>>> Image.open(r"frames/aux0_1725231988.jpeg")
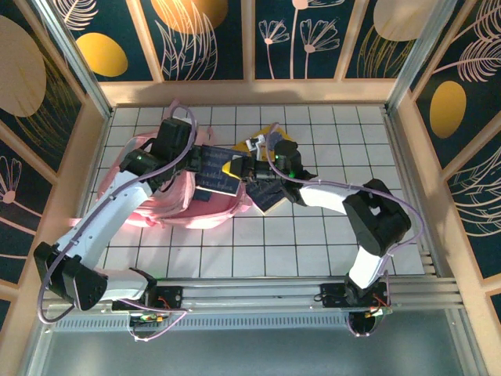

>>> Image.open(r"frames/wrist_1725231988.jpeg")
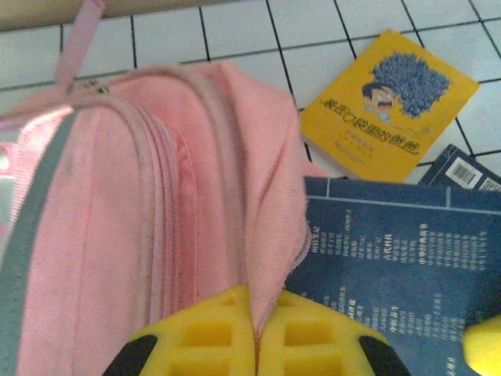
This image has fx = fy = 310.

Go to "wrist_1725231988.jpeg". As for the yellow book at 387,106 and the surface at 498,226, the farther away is the yellow book at 387,106.
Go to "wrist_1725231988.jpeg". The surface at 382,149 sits 36 cm from the camera.
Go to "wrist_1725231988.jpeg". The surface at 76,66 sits 42 cm from the camera.
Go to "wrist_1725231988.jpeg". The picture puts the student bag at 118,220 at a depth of 14 cm.
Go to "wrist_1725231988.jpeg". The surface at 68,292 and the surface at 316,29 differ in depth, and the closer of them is the surface at 68,292.
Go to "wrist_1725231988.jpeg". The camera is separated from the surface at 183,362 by 6 cm.
